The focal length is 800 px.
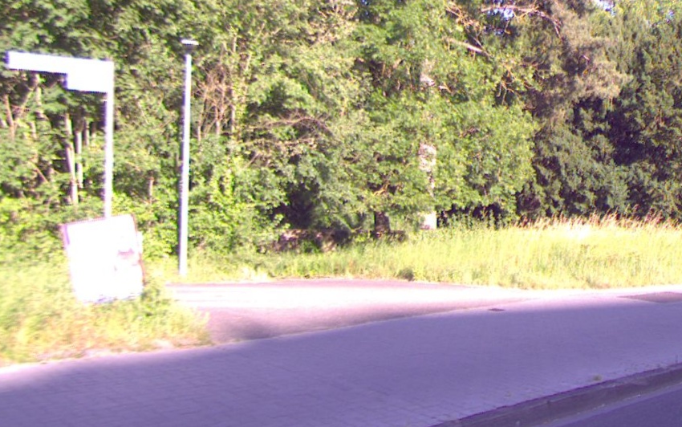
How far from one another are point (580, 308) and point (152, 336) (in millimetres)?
5951

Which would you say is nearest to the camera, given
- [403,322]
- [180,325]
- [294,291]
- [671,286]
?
[180,325]

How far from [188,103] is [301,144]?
10.6ft

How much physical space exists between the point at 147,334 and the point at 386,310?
3.49 meters

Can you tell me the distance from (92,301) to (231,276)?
7.62 m

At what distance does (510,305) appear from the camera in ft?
37.4

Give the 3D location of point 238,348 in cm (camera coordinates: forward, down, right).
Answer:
(800, 127, -96)

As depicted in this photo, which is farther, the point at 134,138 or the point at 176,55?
the point at 176,55

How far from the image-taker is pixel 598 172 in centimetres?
5279

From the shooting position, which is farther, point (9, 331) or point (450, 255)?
point (450, 255)

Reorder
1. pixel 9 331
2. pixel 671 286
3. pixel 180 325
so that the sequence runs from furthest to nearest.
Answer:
pixel 671 286, pixel 180 325, pixel 9 331

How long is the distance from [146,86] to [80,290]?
11458mm

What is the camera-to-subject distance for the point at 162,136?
19.6m

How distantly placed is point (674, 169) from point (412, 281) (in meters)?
39.2

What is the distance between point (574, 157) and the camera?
53.1 meters

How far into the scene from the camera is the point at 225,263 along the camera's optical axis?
1801cm

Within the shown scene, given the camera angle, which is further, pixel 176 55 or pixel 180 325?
pixel 176 55

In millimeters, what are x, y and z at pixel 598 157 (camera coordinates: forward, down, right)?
(55021, -3870, 18479)

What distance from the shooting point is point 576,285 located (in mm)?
14437

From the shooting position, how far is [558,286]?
14.3 m

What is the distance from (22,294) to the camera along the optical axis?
333 inches

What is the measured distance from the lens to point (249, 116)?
19.5m

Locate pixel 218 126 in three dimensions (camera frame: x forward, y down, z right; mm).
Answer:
(21201, -2131, -3012)
